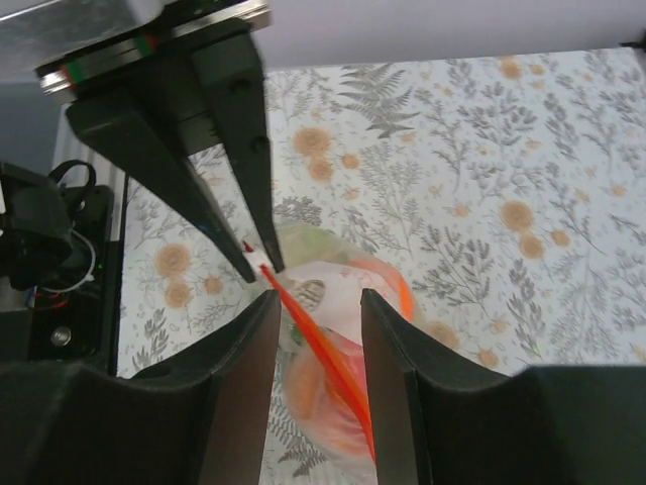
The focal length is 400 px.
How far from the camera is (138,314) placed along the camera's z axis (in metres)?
0.423

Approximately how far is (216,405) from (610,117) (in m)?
0.642

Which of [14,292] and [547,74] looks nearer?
[14,292]

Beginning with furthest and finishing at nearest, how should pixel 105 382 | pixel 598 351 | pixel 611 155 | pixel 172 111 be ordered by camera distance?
pixel 611 155 → pixel 598 351 → pixel 172 111 → pixel 105 382

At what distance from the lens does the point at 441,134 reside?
0.509m

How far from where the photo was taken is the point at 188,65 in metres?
0.136

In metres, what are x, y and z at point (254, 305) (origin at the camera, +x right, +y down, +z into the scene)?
(-0.021, 0.018, 0.123)

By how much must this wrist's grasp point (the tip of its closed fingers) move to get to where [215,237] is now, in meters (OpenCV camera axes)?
(-0.050, -0.023, 0.039)

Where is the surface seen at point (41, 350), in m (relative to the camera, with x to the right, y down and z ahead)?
(-0.291, 0.107, 0.405)

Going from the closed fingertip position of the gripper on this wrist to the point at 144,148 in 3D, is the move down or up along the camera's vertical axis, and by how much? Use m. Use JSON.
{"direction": "up", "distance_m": 0.055}

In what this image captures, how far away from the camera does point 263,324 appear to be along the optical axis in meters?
0.112

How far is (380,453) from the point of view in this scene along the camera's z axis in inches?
4.01

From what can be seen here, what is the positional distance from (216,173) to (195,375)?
44.1 centimetres

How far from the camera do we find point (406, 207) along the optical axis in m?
0.473

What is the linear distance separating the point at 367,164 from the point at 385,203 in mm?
57

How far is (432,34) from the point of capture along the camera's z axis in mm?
555

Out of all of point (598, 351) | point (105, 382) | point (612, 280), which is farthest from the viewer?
point (612, 280)

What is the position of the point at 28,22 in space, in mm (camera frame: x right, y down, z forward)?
(-59, -45, 79)

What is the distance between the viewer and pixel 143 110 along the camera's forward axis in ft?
0.450

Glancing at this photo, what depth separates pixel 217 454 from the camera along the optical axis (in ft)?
0.219

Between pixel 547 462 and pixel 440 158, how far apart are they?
1.638ft

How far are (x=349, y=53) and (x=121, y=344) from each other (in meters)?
0.486

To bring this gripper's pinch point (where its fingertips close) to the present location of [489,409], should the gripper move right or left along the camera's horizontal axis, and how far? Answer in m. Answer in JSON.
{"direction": "right", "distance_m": 0.019}

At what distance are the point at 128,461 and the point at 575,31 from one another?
2.425ft

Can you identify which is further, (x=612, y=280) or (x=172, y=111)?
(x=612, y=280)

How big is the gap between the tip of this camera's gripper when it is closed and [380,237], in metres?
0.318
